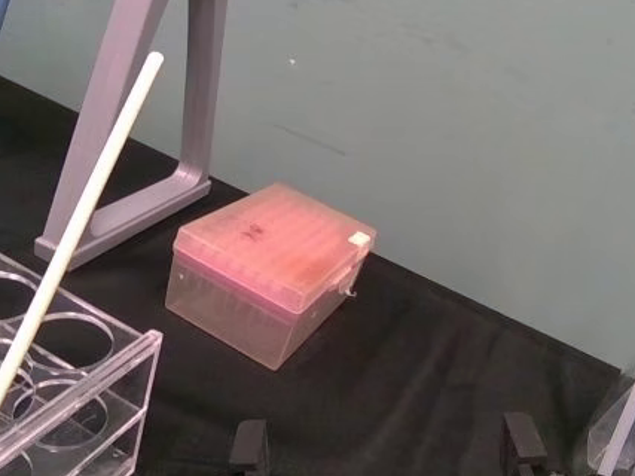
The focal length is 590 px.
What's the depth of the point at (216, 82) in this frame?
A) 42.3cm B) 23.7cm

A

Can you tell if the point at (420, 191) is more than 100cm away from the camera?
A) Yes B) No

B

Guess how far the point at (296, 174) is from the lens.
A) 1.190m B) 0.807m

B

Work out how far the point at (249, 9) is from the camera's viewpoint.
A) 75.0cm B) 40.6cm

A

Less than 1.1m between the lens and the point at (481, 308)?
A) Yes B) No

A

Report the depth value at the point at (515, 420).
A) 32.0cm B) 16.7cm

B

